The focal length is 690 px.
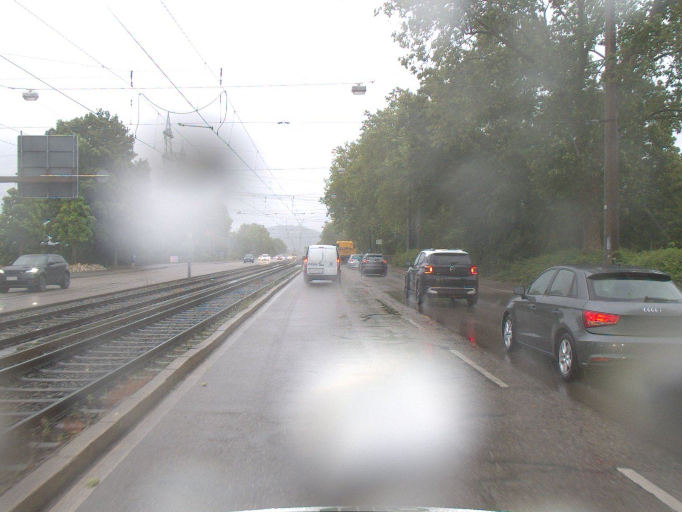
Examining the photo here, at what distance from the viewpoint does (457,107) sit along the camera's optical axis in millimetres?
25839

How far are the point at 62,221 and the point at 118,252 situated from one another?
1043 cm

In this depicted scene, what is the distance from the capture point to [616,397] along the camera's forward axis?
7421 millimetres

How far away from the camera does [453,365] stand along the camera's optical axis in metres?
9.29

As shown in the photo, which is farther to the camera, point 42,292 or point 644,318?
point 42,292

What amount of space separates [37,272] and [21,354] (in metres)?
21.7

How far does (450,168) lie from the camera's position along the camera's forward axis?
42.3m

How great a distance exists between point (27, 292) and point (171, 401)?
2516 cm

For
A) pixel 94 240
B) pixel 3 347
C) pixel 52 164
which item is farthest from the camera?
pixel 94 240

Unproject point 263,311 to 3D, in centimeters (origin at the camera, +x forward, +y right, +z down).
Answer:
(1680, -189, 129)

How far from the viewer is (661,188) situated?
3023cm

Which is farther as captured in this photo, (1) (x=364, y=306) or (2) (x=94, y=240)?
(2) (x=94, y=240)

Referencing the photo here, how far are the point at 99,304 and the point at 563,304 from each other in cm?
1763

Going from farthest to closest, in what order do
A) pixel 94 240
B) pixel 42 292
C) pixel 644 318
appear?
pixel 94 240 > pixel 42 292 > pixel 644 318

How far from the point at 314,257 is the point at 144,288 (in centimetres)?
788

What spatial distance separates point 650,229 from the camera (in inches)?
1198

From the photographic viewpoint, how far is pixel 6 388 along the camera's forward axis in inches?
337

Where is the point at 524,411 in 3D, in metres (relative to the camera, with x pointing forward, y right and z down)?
(6.70, 1.78, 1.44)

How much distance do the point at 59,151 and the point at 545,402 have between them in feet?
129

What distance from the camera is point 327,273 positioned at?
3116cm

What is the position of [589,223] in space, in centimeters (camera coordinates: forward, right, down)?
(2603, 940, -118)

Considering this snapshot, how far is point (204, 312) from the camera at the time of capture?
19.3m

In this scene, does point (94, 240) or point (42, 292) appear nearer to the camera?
point (42, 292)
